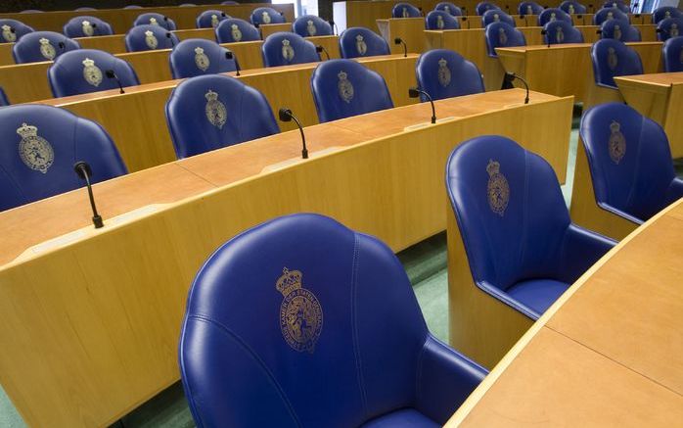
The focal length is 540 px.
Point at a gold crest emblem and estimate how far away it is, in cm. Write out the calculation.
Position in the image: (298, 312)
Opposite edges: (286, 267), (309, 353)
Size in the image = sqrt((309 - 286)^2 + (353 - 267)^2) = 89 px
True size: about 19.1 cm
Distance from the camera = focal length * true size / size in the image = 540 * 19.1 / 89 = 115.9 cm
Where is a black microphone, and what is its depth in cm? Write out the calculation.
Position in the image: (85, 176)
Opposite edges: (79, 161), (100, 227)
Size in the image = sqrt((100 - 79)^2 + (227 - 161)^2) = 69 px
True size: about 20.8 cm
Distance from the camera = focal length * true size / size in the image = 540 * 20.8 / 69 = 162.8 cm
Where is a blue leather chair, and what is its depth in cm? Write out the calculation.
Position in the image: (517, 223)
Opposite edges: (468, 141), (558, 296)
Size in the image = sqrt((558 - 468)^2 + (296 - 141)^2) = 179 px
True size: about 58.5 cm
Distance from the camera = focal length * true size / size in the image = 540 * 58.5 / 179 = 176.5 cm
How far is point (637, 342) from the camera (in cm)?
114.6
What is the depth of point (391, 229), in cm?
247.3
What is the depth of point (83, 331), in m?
1.604
